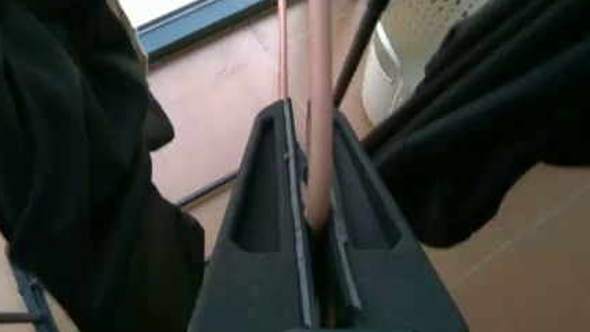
From the camera, how far is the spot at (237, 8)? [metres]
=> 1.37 metres
Distance of the spot at (439, 10) from the lens? [metres]
=> 1.20 metres
The spot at (186, 31): less than 3 metres from camera? (yes/no)
=> Yes
What distance separates the spot at (205, 50) from the camera? [metres]
=> 1.37 metres
Depth reading at the spot at (398, 11)? [metres]
=> 1.17 metres
Estimate depth: the spot at (184, 125). [metres]
=> 1.28 metres
Checking: how far is the spot at (366, 93) from my camera right now? [metres]
=> 1.25 metres
Say how far the spot at (398, 11) is from the spot at (186, 31). [metres]
=> 0.62 metres
